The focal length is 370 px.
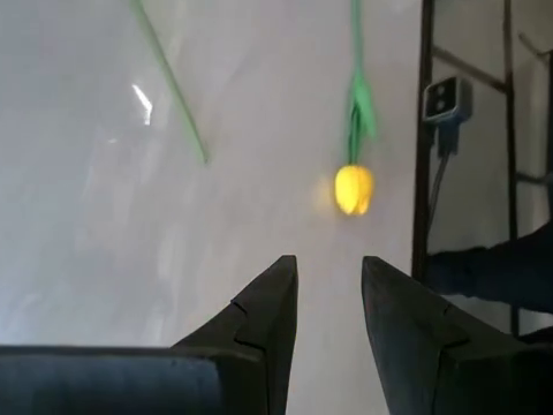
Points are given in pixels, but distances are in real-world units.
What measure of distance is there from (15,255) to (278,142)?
0.690 ft

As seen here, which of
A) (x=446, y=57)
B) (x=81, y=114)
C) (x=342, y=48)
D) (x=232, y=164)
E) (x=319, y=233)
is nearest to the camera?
(x=81, y=114)

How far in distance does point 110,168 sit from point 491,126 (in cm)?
203.1

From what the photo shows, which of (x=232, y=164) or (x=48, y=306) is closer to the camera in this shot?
(x=48, y=306)

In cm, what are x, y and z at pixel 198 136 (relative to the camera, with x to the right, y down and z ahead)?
(-6.2, -5.7, 30.6)

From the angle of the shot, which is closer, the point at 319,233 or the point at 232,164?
the point at 232,164

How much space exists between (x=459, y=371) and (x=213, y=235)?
258mm

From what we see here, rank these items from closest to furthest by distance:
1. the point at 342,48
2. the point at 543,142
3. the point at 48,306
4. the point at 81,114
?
the point at 48,306
the point at 81,114
the point at 342,48
the point at 543,142

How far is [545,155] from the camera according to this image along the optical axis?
2.024m

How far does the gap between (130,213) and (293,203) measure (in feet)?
0.441

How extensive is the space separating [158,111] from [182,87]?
3.0 centimetres

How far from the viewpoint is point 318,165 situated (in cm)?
35.3

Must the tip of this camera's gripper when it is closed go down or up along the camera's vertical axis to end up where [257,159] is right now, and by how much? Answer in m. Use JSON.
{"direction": "up", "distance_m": 0.061}

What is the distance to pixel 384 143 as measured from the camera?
393mm

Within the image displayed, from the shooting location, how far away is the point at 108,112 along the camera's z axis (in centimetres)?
27.8

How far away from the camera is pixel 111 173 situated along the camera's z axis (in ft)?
0.898

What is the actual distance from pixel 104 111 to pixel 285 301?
0.834 feet

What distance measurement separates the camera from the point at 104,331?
0.259 metres

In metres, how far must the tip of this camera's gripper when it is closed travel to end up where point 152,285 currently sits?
0.202

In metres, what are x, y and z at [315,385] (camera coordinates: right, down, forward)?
(0.034, 0.155, 0.322)

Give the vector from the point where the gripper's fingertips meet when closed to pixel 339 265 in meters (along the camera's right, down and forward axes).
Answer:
(0.042, 0.035, 0.240)

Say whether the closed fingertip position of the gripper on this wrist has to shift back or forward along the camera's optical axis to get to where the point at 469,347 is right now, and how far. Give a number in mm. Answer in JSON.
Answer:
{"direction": "back", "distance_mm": 52}

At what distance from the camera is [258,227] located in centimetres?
31.8

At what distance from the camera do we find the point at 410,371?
71 millimetres

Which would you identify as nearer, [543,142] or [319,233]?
[319,233]

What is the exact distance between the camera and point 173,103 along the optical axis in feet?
0.985

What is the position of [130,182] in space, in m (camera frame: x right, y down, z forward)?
(-0.106, -0.018, 0.279)
